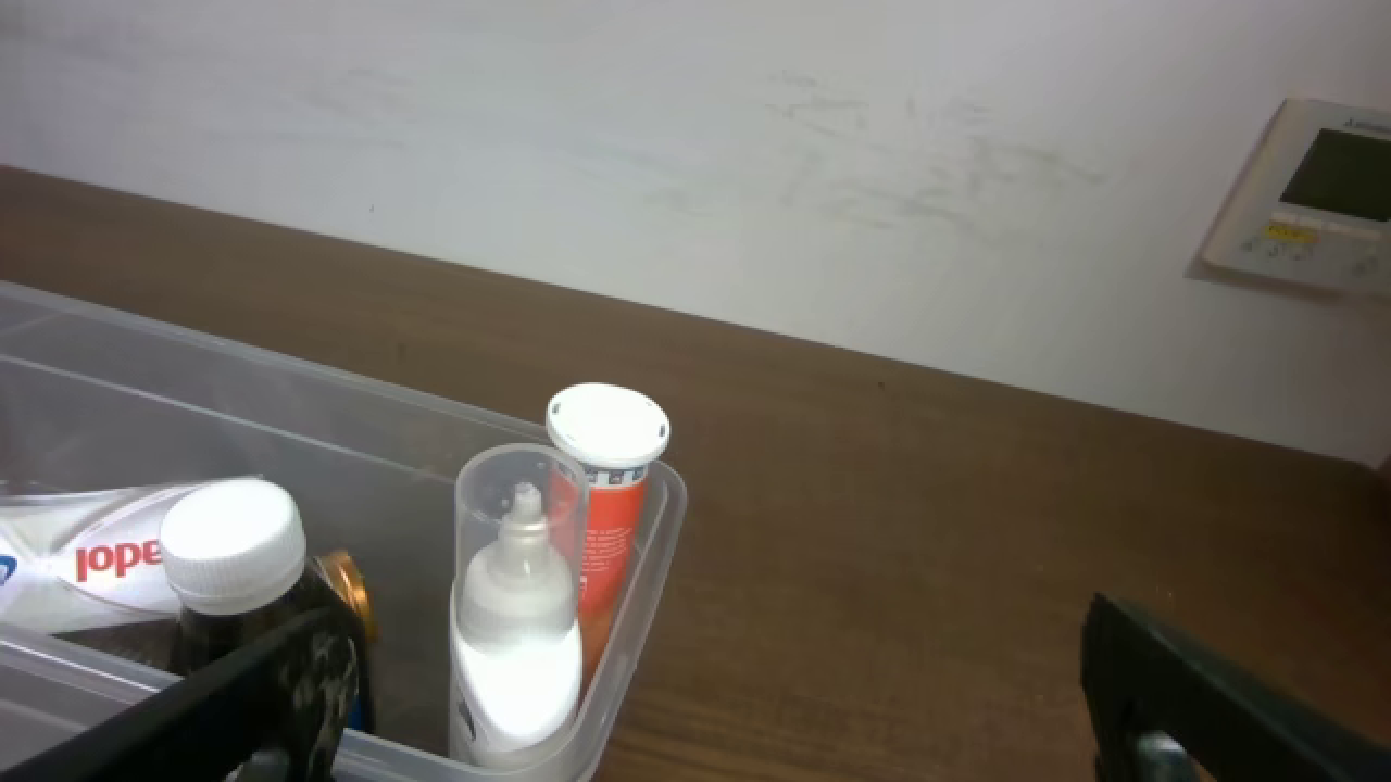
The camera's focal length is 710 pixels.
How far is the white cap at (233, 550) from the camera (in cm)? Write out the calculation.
Real span ≈ 3.4 cm
Opposite edges: (218, 482), (247, 612)
Span in pixels = √((247 − 218)² + (612 − 482)²) = 133 px
Distance from the camera = focal length × real span ÷ span in pixels = 710 × 3.4 ÷ 133 = 18.2 cm
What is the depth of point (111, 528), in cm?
24.6
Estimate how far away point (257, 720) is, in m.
0.073
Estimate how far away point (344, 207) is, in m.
0.621
